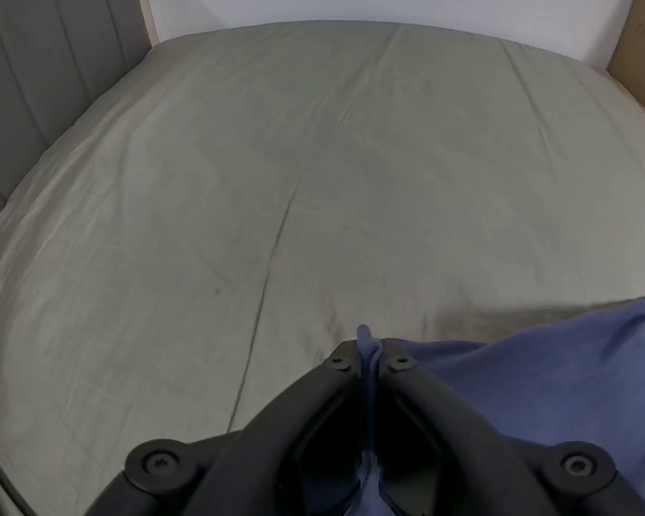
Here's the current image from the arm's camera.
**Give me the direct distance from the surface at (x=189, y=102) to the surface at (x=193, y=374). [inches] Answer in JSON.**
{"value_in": 15.5}

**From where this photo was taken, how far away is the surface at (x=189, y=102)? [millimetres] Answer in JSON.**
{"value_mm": 393}

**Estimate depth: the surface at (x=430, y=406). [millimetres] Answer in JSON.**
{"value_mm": 69}

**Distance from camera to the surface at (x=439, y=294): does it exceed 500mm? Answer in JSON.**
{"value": false}

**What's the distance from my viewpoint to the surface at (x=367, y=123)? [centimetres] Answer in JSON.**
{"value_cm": 32.7}

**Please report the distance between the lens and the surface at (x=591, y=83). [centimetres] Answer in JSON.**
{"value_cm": 43.1}

